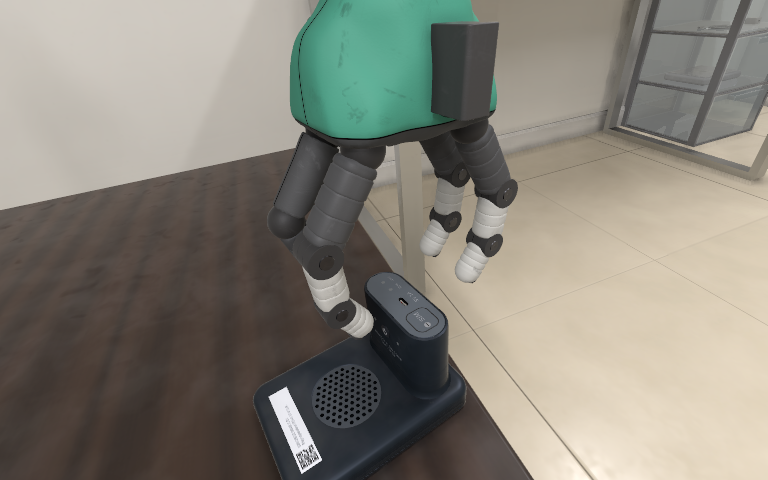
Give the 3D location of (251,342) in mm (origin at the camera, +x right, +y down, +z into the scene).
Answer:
(-120, 93, 337)

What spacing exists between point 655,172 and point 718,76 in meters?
0.471

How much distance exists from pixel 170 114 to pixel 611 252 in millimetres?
1455

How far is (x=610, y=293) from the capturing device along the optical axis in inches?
38.45

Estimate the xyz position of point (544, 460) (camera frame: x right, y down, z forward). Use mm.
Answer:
(284, 390, 658)

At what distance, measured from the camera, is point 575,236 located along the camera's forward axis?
3.927 ft

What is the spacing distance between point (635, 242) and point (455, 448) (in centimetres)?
116.3

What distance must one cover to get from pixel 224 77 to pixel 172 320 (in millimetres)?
1093

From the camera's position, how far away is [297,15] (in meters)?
1.207

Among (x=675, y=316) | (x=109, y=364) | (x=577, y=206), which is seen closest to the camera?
(x=109, y=364)

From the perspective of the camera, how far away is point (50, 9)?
99.6cm

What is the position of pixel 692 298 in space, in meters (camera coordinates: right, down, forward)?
(0.778, 0.148, 0.938)

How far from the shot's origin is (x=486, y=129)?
0.588 ft

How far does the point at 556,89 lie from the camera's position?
1722 mm

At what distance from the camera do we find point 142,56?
3.660 feet

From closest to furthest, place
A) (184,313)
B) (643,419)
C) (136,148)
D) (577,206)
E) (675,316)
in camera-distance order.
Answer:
1. (184,313)
2. (643,419)
3. (675,316)
4. (136,148)
5. (577,206)

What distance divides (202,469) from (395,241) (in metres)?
1.038

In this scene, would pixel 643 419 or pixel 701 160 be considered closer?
pixel 643 419

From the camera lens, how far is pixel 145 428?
0.908 ft

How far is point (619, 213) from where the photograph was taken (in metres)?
1.284

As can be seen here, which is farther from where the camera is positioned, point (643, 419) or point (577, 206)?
point (577, 206)

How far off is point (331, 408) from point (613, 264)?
1.074m

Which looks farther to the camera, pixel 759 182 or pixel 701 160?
pixel 701 160
